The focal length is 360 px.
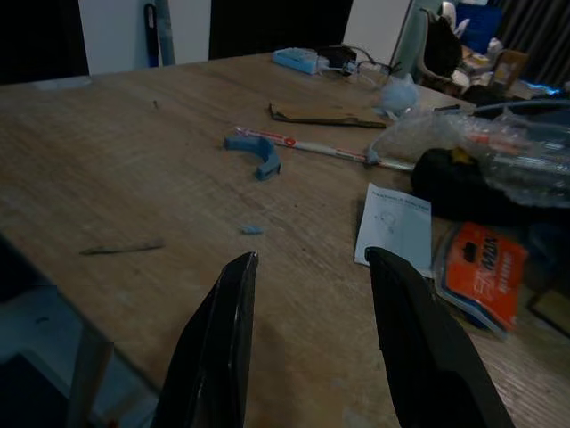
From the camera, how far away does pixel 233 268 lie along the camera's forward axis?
3.95 inches

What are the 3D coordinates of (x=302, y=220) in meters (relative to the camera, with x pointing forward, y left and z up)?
(0.272, -0.013, -0.009)

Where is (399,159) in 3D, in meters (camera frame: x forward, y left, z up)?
(0.379, -0.119, 0.052)

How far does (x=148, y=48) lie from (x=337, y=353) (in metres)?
0.820

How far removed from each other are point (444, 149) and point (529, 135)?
6.8cm

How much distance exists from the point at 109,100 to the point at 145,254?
0.765 feet

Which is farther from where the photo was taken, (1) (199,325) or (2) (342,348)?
(2) (342,348)

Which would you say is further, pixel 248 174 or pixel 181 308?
pixel 248 174

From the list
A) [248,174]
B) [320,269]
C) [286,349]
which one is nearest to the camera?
[286,349]

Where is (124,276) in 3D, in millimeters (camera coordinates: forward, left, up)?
(196, 87, -37)

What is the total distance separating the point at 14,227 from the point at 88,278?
6.0 centimetres

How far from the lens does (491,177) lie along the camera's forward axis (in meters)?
0.294

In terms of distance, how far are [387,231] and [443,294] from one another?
0.208ft

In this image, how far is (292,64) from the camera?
63.9 cm

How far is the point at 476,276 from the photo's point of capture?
0.784ft

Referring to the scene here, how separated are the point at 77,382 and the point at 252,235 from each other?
0.450 metres

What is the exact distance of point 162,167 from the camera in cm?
29.1

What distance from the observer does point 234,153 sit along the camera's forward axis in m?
0.335

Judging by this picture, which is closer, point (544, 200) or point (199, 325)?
point (199, 325)

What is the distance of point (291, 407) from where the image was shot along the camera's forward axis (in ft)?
0.517

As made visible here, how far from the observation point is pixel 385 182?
0.354 metres

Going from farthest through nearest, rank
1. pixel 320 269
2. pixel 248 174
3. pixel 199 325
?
pixel 248 174 → pixel 320 269 → pixel 199 325

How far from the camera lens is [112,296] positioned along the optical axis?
0.606ft
